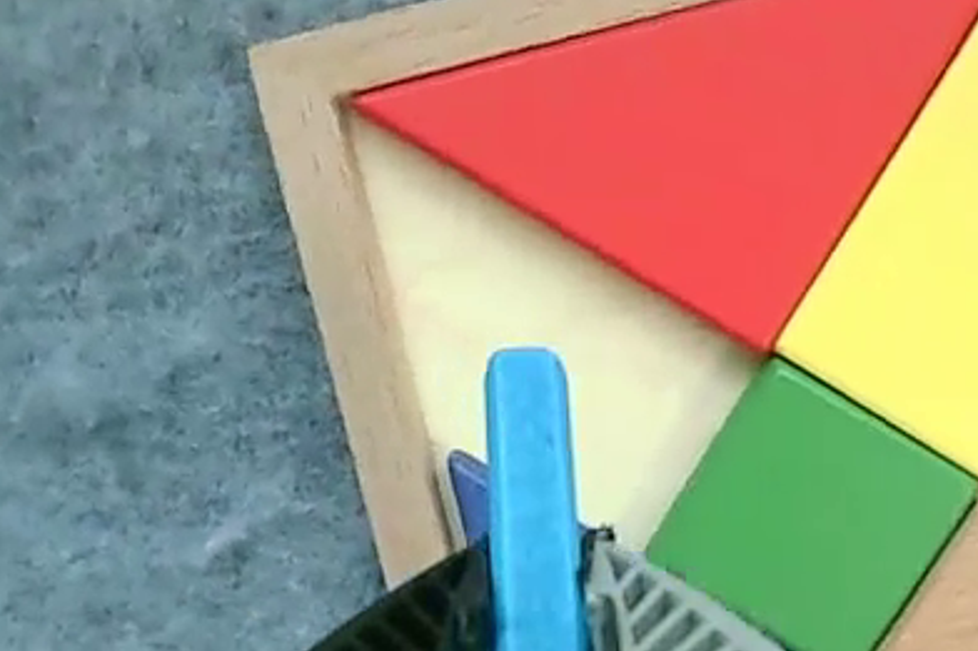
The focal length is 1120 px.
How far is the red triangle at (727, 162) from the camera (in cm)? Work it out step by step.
True size: about 4.8 cm
Edge pixels: (688, 9), (774, 343)
Size in pixels = sqrt((774 - 688)^2 + (343 - 9)^2) = 345 px
Depth = focal length * true size / size in pixels = 1120 * 4.8 / 345 = 15.6 cm
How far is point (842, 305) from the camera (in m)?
0.159
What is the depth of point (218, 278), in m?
0.170
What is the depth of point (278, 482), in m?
0.172
